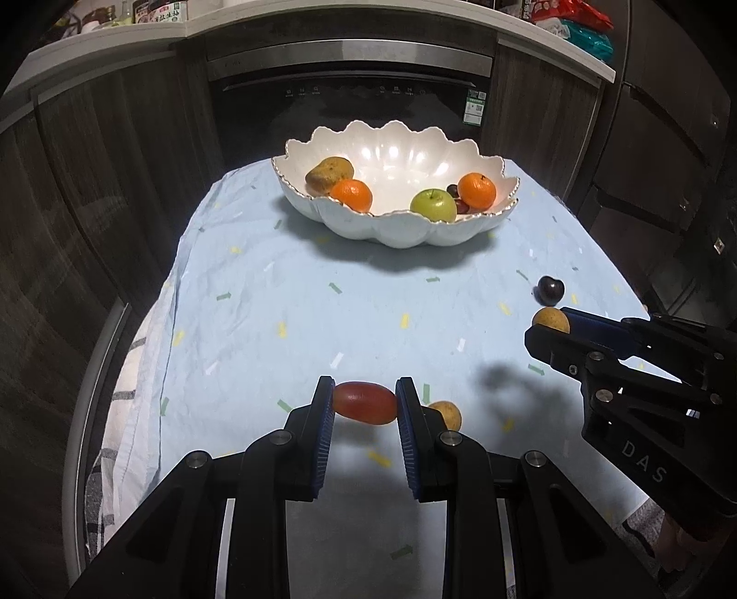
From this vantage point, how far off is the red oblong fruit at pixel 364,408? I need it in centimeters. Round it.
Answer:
Around 11 centimeters.
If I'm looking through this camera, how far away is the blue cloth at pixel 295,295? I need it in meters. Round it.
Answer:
Around 0.24 meters.
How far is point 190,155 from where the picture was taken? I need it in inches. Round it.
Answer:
Around 18 inches.
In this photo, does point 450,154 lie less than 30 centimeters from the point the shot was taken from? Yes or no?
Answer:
No.
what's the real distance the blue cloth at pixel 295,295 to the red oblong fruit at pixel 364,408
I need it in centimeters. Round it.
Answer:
Around 15 centimeters.
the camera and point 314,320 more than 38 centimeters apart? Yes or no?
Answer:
No.
